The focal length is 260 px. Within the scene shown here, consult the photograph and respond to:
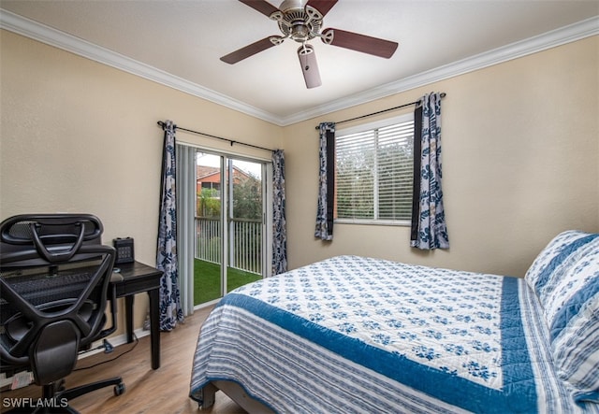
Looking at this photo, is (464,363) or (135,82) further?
(135,82)

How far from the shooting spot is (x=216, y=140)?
3.20 meters

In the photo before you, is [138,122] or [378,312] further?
[138,122]

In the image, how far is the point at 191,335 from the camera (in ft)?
8.39

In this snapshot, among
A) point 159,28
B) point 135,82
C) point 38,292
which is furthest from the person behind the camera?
point 135,82

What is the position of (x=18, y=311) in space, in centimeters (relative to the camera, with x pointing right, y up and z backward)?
(-139, -52, -127)

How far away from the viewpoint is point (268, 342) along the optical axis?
130cm

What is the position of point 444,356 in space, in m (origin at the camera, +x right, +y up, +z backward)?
(0.53, -0.55, -0.95)

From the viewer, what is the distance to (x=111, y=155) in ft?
7.78

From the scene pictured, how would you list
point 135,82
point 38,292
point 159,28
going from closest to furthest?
1. point 38,292
2. point 159,28
3. point 135,82

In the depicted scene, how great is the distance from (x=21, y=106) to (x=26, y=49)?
0.45 meters

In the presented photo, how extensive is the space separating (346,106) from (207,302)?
3138 millimetres

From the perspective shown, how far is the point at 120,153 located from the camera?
242cm

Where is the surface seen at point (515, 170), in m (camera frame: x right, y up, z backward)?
(1.90, 0.32, -2.26)

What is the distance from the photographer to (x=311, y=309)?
1349 millimetres

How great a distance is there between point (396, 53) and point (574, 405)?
8.40ft

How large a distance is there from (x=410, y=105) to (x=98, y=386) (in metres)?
3.59

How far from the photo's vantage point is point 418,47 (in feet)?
7.41

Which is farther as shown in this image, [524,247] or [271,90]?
[271,90]

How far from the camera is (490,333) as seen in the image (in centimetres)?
111

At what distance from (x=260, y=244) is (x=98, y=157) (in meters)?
2.25

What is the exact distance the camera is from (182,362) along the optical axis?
2.11 meters

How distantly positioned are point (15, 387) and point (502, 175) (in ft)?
13.5
